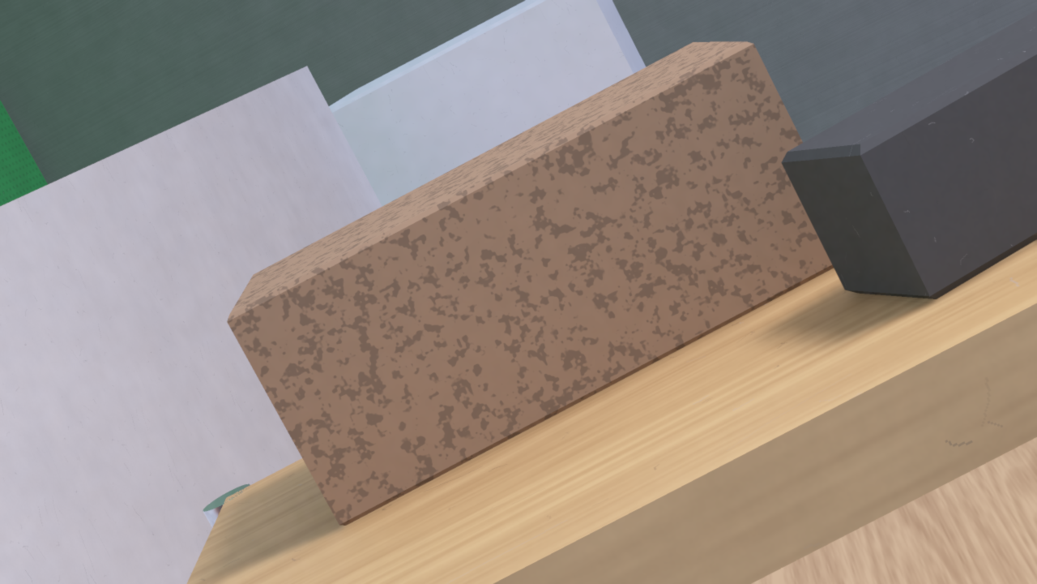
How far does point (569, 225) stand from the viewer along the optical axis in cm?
31.5

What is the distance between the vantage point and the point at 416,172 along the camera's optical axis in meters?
2.126

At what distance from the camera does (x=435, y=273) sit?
1.032ft

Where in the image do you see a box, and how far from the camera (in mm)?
(531, 276), 316 mm

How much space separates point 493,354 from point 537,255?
0.70 inches

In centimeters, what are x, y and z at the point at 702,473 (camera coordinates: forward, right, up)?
(24.7, 2.4, -2.3)

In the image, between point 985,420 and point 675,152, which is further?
point 675,152

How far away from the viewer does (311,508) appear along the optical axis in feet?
1.136

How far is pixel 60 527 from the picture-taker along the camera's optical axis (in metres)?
0.927

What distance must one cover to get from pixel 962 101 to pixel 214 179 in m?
1.247

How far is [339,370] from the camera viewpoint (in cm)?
31.6

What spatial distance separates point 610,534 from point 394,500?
80 millimetres

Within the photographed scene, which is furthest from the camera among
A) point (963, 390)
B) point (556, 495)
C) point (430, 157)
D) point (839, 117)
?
point (839, 117)

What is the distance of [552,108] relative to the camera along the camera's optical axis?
2104mm

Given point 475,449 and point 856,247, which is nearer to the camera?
point 856,247

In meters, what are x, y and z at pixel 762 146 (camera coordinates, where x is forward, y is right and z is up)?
(0.315, 0.040, 0.024)

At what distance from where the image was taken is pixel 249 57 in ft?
13.578

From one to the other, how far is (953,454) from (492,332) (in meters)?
0.093
